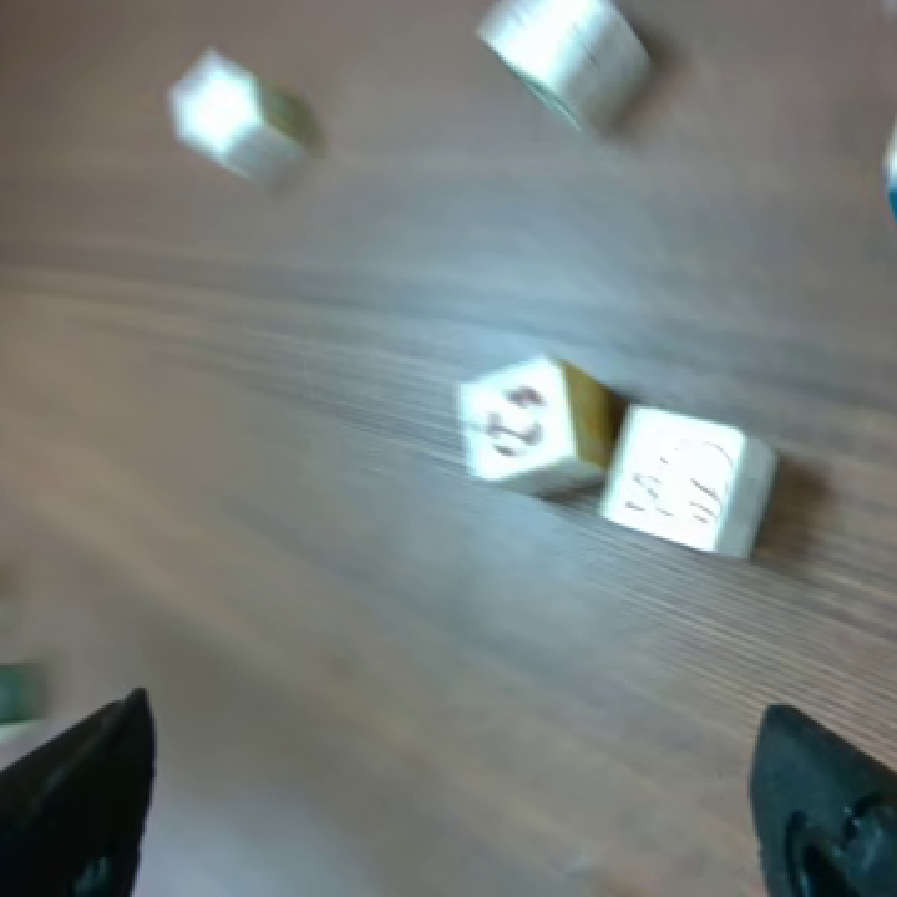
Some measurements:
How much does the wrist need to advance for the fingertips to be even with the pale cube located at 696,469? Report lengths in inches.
4.2 inches
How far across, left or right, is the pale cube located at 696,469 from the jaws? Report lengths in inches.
2.3 inches to the right
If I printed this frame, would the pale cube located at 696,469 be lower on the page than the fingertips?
no
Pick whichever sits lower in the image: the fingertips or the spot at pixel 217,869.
the spot at pixel 217,869
